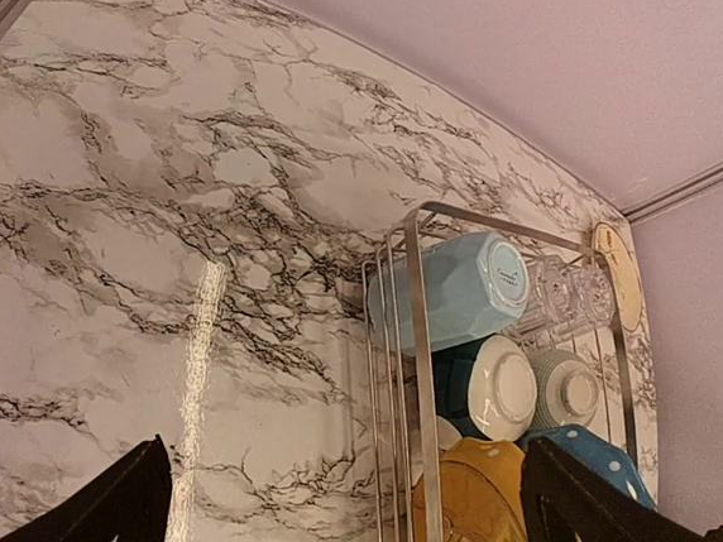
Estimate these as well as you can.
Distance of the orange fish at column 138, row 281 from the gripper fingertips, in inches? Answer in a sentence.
I can't find the orange fish in this picture.
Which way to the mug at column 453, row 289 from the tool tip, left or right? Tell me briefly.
Right, that's it.
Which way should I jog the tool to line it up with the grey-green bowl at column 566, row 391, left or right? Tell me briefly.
Right, I think.
